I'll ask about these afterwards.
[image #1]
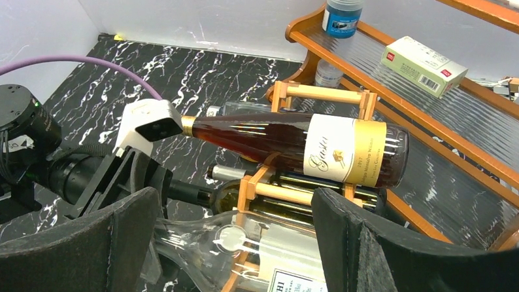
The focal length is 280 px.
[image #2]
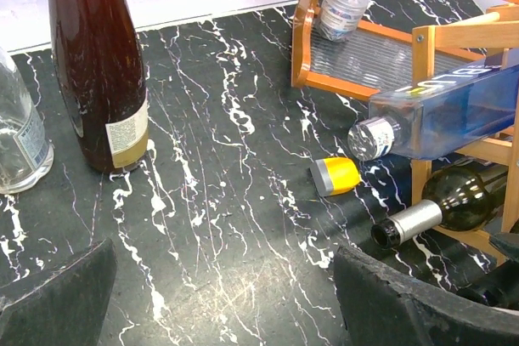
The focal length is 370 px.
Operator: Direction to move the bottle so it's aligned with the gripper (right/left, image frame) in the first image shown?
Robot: left
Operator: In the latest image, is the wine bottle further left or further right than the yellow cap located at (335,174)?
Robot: left
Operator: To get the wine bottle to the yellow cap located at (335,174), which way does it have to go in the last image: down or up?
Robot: down
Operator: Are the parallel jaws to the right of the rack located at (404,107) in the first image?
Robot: nope
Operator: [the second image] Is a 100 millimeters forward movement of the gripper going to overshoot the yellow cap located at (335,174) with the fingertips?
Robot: nope
